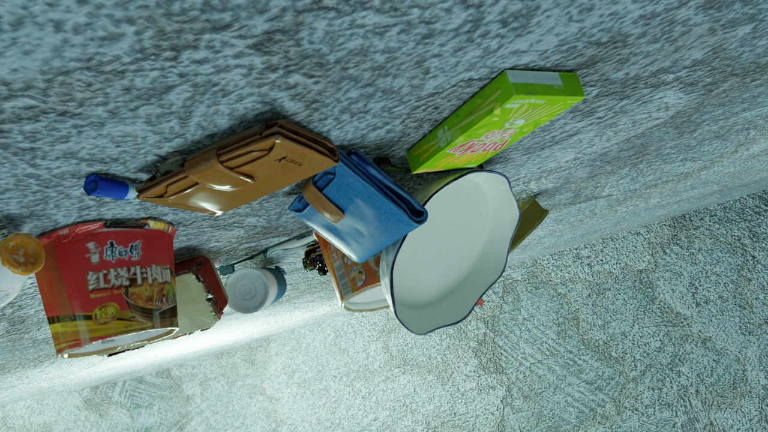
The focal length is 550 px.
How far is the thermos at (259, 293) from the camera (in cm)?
85.3
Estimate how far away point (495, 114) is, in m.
0.493
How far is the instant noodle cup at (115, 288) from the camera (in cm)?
54.8
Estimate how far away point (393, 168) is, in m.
0.597
